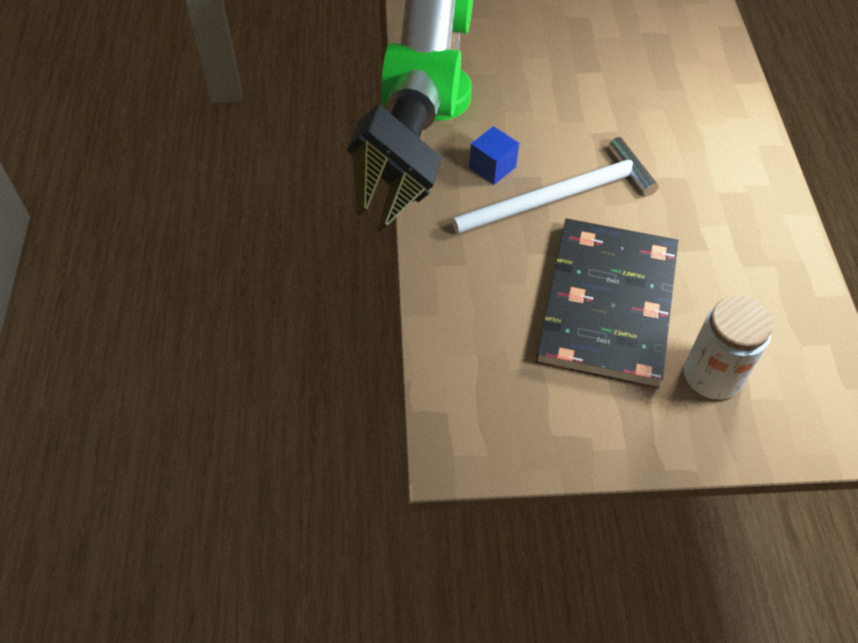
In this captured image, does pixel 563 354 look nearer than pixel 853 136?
Yes

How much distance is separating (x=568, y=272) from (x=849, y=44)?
205.3 cm

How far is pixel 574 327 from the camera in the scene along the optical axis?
1.24 metres

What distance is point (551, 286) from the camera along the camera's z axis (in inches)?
50.51

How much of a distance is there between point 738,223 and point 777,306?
15.9 cm

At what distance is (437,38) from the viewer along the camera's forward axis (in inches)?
45.64

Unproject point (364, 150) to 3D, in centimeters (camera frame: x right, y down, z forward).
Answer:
(-7.4, -19.6, 103.1)

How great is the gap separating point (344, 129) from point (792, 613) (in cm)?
169.0

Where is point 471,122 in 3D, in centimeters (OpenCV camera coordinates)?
(7.0, -33.1, 149.7)

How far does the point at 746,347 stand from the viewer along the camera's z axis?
1.10 metres

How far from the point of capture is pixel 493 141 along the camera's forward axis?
1.40 metres

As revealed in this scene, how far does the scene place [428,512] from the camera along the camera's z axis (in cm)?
194.3

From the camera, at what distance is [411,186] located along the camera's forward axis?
1058mm

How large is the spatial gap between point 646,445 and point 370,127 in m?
0.54

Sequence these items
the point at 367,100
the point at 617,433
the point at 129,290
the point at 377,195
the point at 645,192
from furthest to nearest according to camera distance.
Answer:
the point at 367,100
the point at 377,195
the point at 129,290
the point at 645,192
the point at 617,433

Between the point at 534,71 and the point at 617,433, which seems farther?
the point at 534,71

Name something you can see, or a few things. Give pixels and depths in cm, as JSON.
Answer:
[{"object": "block", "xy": [493, 155], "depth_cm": 138.1}, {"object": "jar", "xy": [728, 347], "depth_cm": 111.1}]

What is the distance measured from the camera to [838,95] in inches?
105.96
